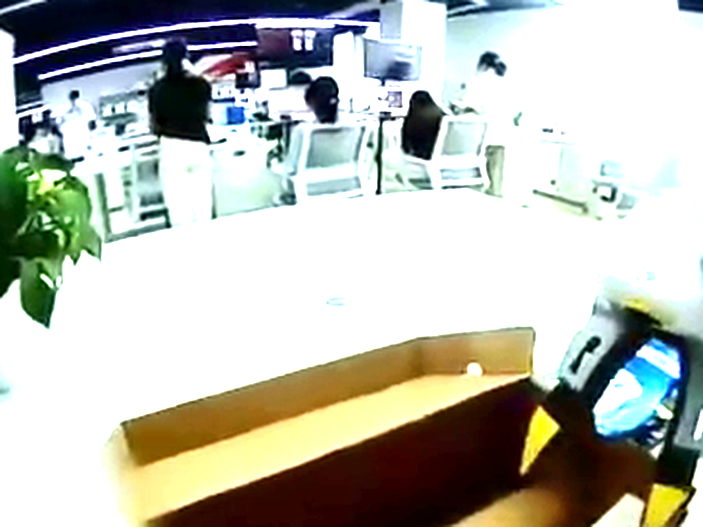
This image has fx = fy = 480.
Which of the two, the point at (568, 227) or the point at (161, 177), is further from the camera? The point at (161, 177)
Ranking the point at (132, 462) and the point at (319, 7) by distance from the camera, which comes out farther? The point at (319, 7)
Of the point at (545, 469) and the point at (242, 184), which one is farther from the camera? The point at (242, 184)
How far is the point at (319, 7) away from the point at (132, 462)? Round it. About 686 centimetres
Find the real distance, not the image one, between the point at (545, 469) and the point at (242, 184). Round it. About 297 centimetres
